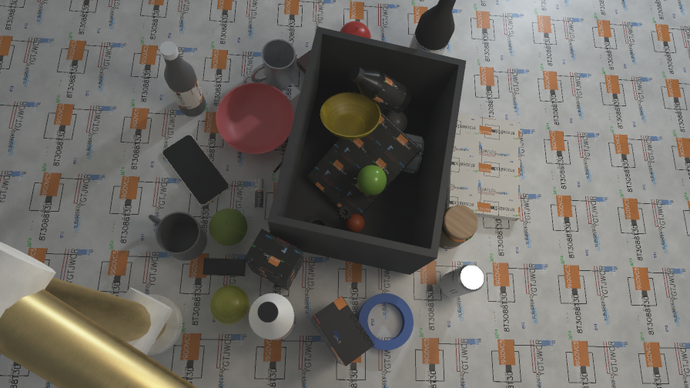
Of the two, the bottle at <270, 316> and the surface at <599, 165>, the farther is the surface at <599, 165>.
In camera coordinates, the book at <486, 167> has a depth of 114.8 cm.
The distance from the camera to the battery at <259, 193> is 109.0 cm.
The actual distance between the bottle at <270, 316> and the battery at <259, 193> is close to 39.5 cm.
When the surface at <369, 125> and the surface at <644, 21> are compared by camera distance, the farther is the surface at <644, 21>.
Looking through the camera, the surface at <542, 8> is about 131.9 cm away.
